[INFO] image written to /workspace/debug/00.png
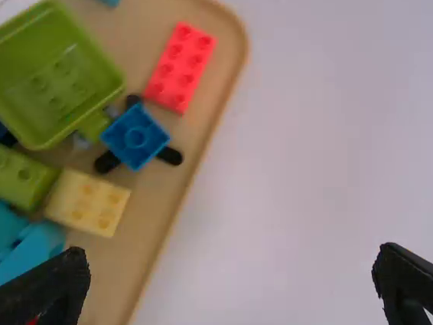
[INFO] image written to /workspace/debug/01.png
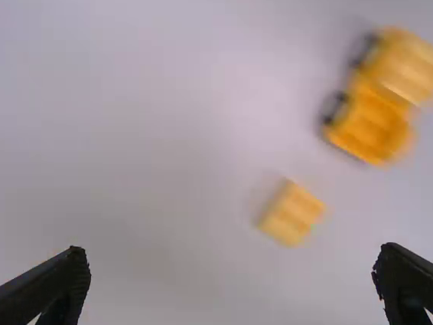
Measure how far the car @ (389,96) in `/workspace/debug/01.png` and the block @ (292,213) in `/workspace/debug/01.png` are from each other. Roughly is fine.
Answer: ~11 cm
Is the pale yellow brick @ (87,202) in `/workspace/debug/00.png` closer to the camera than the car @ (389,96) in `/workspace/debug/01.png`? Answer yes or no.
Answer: Yes
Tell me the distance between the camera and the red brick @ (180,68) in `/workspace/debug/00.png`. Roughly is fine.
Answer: ~21 cm
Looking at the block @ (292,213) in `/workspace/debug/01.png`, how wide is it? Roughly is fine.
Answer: ~4 cm
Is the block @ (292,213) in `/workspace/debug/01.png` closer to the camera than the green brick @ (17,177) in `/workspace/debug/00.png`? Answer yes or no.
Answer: No
